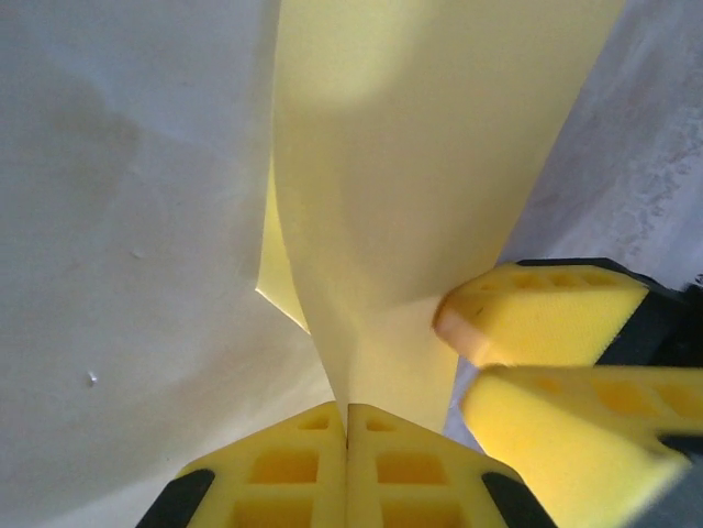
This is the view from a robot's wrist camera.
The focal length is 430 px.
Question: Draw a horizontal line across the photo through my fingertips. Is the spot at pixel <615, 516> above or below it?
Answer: below

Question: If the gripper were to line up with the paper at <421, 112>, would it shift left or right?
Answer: right

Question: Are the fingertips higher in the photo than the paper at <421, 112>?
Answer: no

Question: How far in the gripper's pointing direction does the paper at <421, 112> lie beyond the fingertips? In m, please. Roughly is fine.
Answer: around 0.02m

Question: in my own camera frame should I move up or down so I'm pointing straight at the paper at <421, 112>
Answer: up

